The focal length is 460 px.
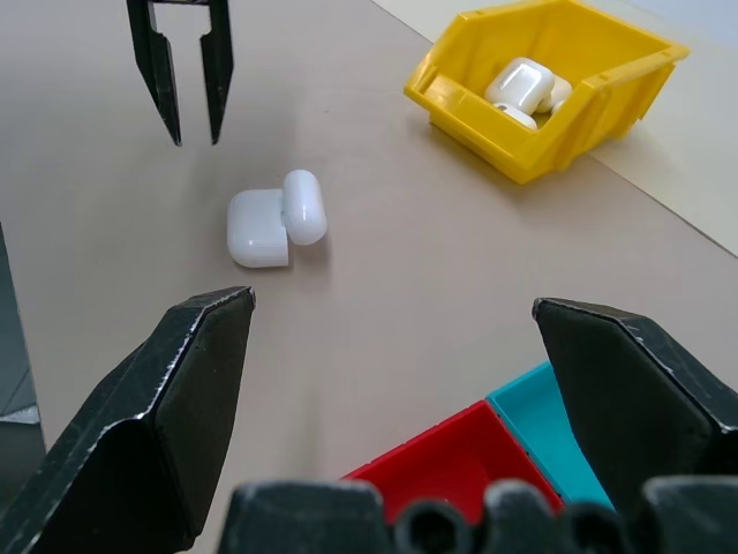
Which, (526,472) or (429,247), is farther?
(429,247)

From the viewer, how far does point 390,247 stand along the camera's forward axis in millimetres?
268

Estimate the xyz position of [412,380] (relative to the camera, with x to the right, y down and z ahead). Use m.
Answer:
(0.023, 0.048, 0.212)

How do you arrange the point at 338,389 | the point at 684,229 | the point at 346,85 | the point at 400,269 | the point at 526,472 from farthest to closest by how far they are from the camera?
the point at 346,85, the point at 684,229, the point at 400,269, the point at 338,389, the point at 526,472

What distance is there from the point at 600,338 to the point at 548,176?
11.33 inches

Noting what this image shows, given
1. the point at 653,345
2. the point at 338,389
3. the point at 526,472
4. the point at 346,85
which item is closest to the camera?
the point at 653,345

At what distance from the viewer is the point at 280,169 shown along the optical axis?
1.000 feet

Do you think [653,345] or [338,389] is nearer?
[653,345]

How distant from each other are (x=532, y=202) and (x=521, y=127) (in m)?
0.051

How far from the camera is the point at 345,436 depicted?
190 millimetres

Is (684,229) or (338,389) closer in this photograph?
(338,389)

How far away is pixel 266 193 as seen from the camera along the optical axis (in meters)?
0.263

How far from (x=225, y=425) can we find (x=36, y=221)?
24.5 centimetres

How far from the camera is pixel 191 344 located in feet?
0.221

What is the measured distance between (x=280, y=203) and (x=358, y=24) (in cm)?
32.4

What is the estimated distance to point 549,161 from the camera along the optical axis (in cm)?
30.5

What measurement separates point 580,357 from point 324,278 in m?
0.175

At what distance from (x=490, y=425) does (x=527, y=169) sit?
19.2 centimetres

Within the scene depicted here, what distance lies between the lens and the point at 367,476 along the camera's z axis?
0.141m

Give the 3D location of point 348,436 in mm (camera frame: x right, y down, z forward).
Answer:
(-6, 67, 190)

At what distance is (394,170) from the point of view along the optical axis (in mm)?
318

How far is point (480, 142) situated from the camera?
0.310 m

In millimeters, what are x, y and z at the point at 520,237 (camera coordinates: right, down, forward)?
(100, -25, 286)
